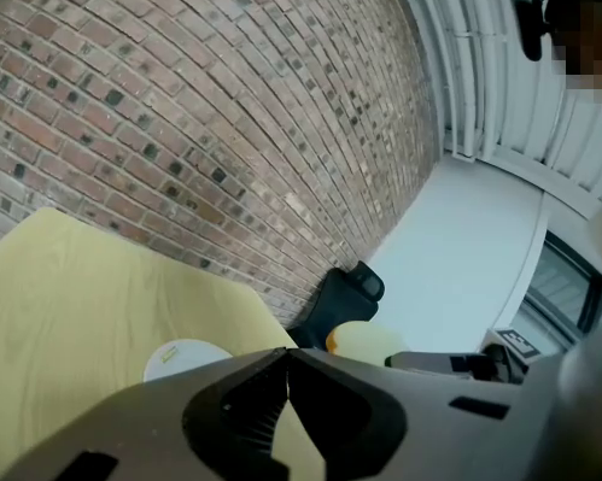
Which is further into the scene, the bread near (366, 340) or point (436, 256)?
Point (436, 256) is further.
How far are the plate near (182, 361) and the bread near (366, 340) from each other?
approx 23.8 centimetres
Determine the distance from point (287, 285) to point (422, 223).
It comes to 129.2 centimetres.
